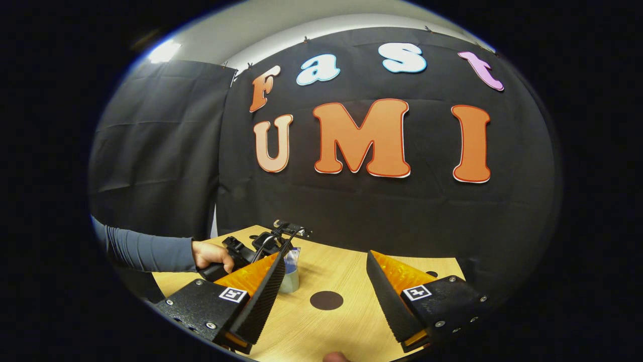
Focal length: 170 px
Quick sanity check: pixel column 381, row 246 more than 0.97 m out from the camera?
No
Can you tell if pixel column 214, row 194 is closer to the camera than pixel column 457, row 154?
No
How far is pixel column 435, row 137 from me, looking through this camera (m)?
~0.385 m
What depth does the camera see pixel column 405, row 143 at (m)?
~0.440 m
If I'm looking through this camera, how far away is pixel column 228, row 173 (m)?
~0.868 m
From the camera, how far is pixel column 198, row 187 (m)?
~0.745 m
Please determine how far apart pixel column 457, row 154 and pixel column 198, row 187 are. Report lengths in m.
~1.231 m
